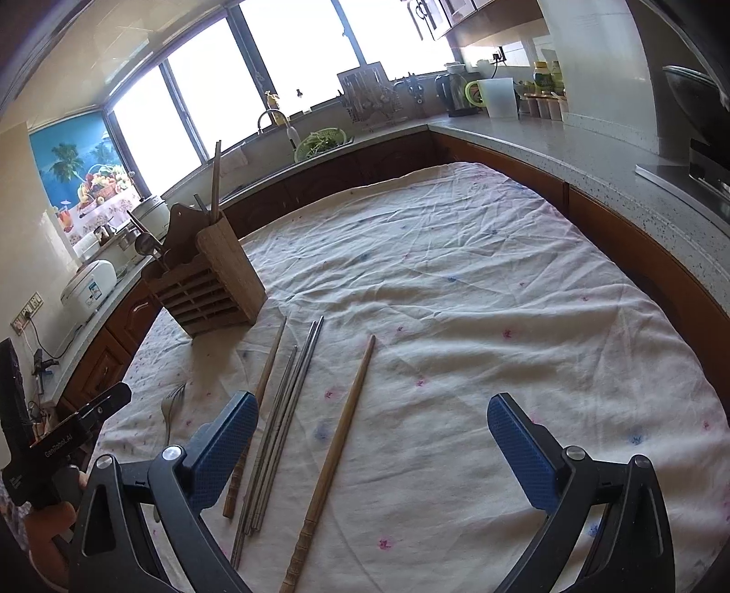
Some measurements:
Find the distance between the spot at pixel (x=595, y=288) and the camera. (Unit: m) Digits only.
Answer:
0.198
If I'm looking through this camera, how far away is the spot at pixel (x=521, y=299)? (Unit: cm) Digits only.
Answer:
22.6
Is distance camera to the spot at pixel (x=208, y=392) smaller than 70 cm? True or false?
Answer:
True
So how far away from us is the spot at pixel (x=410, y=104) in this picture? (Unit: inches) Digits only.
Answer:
48.9
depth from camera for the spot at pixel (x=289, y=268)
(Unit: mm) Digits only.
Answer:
427
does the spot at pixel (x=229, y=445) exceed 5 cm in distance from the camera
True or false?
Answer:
True
